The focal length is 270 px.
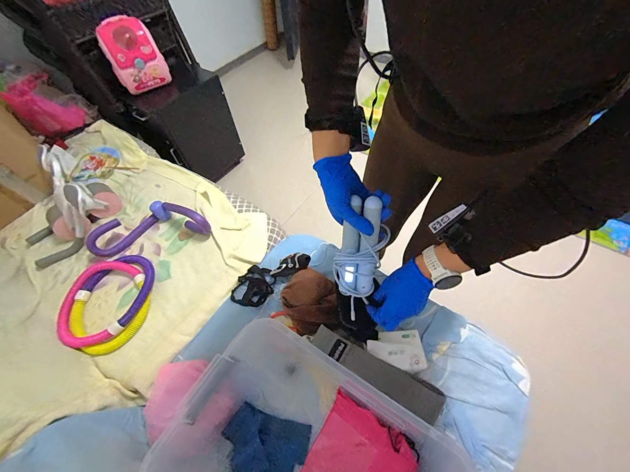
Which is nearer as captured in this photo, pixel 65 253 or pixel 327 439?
pixel 327 439

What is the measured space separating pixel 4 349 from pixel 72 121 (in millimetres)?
1083

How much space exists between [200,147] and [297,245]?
0.951 metres

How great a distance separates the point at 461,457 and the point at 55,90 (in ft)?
6.334

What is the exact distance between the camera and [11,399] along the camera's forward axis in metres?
0.511

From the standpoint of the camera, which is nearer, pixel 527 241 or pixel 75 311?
pixel 527 241

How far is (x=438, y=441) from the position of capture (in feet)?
1.964

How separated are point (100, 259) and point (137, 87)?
2.584 feet

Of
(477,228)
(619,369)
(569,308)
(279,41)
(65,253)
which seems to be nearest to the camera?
(477,228)

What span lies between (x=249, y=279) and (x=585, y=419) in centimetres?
143.3

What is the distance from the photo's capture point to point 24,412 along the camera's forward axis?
51.2 cm

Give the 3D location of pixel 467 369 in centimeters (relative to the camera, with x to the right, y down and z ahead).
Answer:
(37.4, 32.8, 67.0)

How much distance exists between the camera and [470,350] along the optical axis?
0.690 m

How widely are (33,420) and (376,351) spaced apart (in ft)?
2.306

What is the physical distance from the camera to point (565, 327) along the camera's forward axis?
1305 millimetres

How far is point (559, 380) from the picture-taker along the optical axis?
121.0 cm

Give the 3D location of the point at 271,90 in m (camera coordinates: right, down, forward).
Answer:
(-0.356, -1.186, 2.222)

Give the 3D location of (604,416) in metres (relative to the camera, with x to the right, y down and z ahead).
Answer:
(1.123, 0.701, 1.060)

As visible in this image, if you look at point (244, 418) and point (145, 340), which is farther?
point (145, 340)

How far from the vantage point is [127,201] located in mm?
1067

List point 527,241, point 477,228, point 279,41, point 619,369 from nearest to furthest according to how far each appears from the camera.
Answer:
point 527,241, point 477,228, point 619,369, point 279,41

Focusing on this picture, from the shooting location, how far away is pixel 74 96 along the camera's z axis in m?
1.265

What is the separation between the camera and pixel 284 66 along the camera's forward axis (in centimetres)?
227.6
